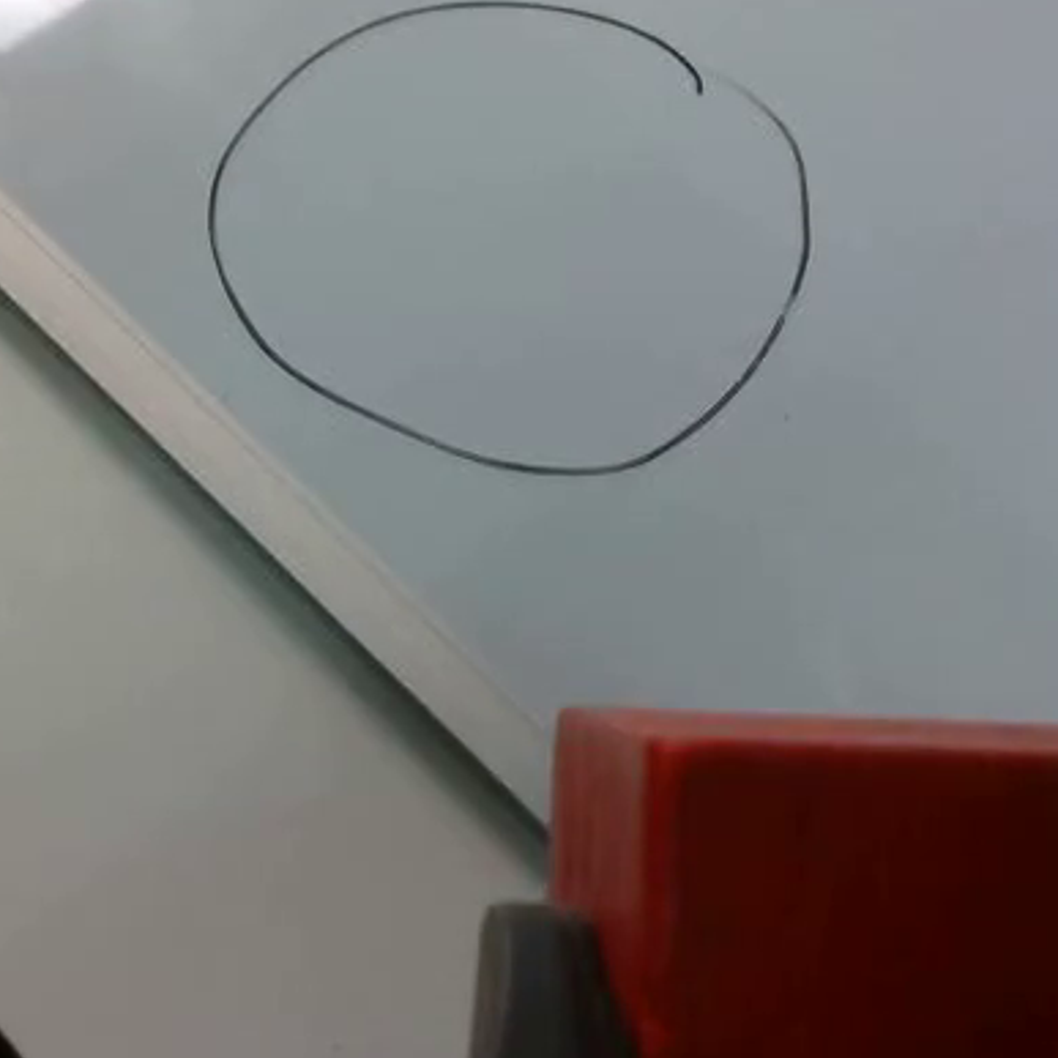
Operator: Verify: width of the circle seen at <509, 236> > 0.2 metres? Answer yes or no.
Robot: no
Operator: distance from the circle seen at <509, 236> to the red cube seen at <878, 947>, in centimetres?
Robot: 30.1 centimetres
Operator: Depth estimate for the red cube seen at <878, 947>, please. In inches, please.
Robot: 4.3 inches
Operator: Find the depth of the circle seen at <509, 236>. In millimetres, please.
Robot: 393 millimetres
